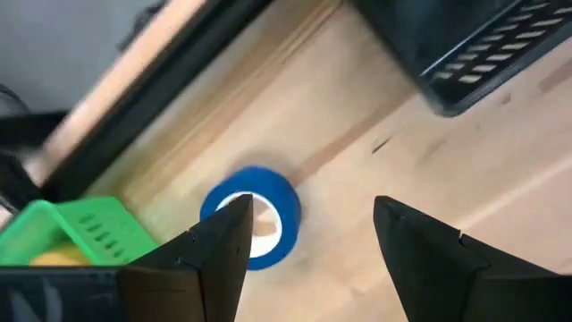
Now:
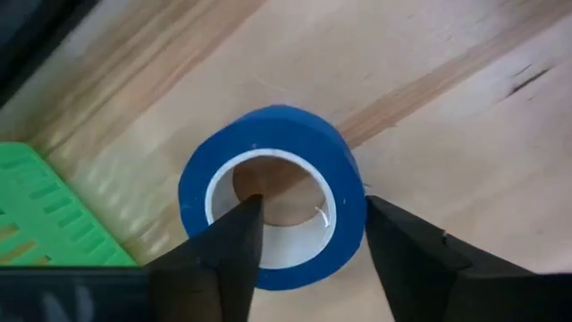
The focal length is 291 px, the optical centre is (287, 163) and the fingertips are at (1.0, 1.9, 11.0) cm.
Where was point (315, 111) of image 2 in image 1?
[273, 167]
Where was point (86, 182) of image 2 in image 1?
[145, 217]
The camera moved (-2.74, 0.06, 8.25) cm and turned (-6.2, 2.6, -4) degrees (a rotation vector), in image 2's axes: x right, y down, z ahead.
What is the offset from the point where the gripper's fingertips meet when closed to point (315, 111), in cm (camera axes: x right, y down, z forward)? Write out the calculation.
In image 1: (273, 167)
Lens distortion: small
With the camera's turn undone = (273, 167) rotated by (6.2, -2.6, 4) degrees = (260, 134)
Disparity in x = 260 − 315 = -55 px
Pixels from centre = 260 − 287 = -27 px
Depth = (focal length × move right − pixels from centre × move ahead) ÷ disparity = (291 × (-2.74) − (-27) × 8.25) ÷ (-55) = (-797.34 − (-222.75)) ÷ (-55) = -574.59 ÷ (-55) = 10.4 cm
Right of the camera = (x − centre x) × depth ÷ focal length = (315 − 287) × 10.4 ÷ 291 = 1.0 cm
Down from the camera = (y − centre y) × depth ÷ focal length = (111 − 163) × 10.4 ÷ 291 = -1.9 cm
From the fingertips = (right, down, depth) − fingertips = (1.0, -1.9, 10.4) − (1.0, 1.9, 11.0) = (0.0, -3.8, -0.6) cm
Between the fingers? no
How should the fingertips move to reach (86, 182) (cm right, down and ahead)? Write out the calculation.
In image 1: (145, 217)
Lens distortion: small
With the camera's turn undone = (145, 217) rotated by (6.2, -2.6, 4) degrees = (128, 175)
Disparity in x = 128 − 86 = 42 px
Pixels from centre = 128 − 287 = -159 px
Depth = (focal length × move right − pixels from centre × move ahead) ÷ disparity = (291 × (-2.74) − (-159) × 8.25) ÷ 42 = (-797.34 − (-1311.75)) ÷ 42 = 514.41 ÷ 42 = 12.2 cm
Right of the camera ≈ -8.6 cm
Down from the camera ≈ 0.8 cm
From the fingertips = (right, down, depth) − fingertips = (-8.6, 0.8, 12.2) − (1.0, 1.9, 11.0) = (-9.6, -1.1, 1.2) cm
Between the fingers? no
